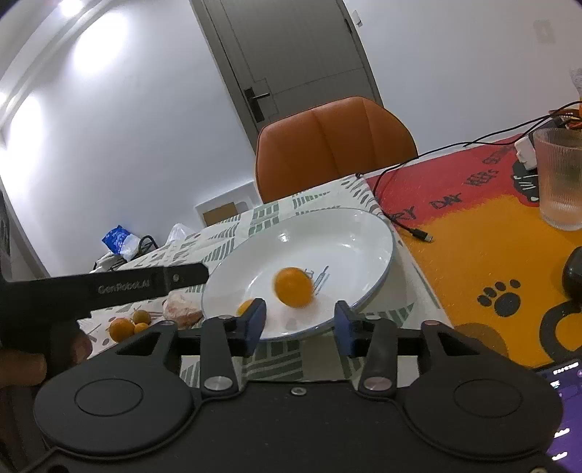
Question: how far is the spot at [405, 96] from the spot at [96, 230] in real life
Give it in centimeters.
Answer: Approximately 245 cm

Question: Does the spot at [401, 408] or the spot at [405, 96] sit farther from the camera?
Answer: The spot at [405, 96]

Question: please estimate depth for the spot at [255, 25]
Give it in centimeters.
Answer: Approximately 128 cm

Question: How far does the spot at [401, 408] sit from the spot at [255, 25] in centimeters?
Answer: Approximately 187 cm

Question: Depth estimate for the spot at [183, 29], please. Give it in centimeters.
Answer: Approximately 124 cm

Question: What is the depth value of the spot at [238, 157] in centimeters?
Answer: Approximately 167 cm

Question: The spot at [96, 230] — depth in centimeters?
Answer: Approximately 184 cm

Question: What's the depth to the spot at [379, 416] in centimeters?
Answer: Approximately 5 cm

